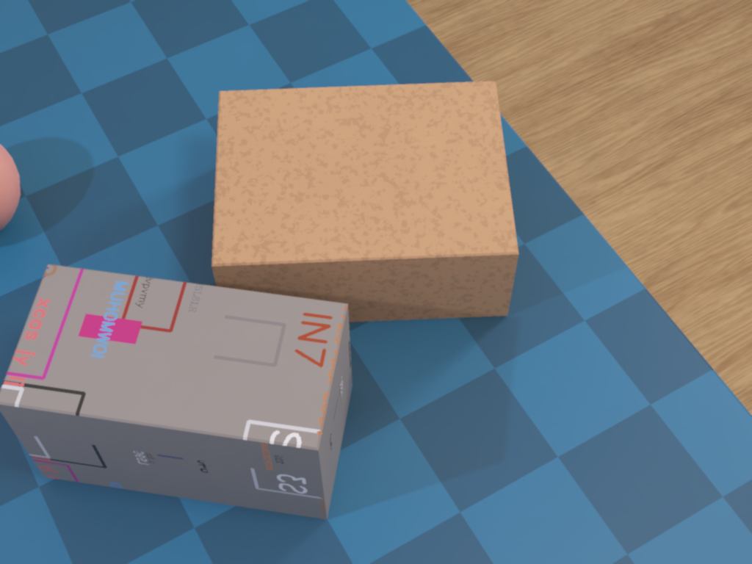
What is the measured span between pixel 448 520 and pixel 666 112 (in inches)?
53.01

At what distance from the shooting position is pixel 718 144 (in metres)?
1.673

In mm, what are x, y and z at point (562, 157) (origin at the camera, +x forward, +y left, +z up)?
(1661, -277, 185)

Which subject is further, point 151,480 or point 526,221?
point 526,221

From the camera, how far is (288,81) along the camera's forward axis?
610 millimetres

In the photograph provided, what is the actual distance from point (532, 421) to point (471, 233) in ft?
0.293

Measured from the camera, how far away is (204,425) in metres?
0.419

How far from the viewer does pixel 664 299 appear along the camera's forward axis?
152.8 cm

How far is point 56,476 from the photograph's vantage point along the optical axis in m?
0.484

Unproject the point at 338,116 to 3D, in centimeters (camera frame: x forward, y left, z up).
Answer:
(52.6, 1.8, 7.8)

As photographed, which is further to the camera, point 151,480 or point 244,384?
point 151,480

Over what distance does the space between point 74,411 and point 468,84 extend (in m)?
0.242

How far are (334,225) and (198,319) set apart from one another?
0.081 m

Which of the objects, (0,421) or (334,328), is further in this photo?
(0,421)

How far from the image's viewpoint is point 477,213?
1.625 ft

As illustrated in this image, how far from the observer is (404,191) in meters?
0.502

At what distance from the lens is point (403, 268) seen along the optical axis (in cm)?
49.0
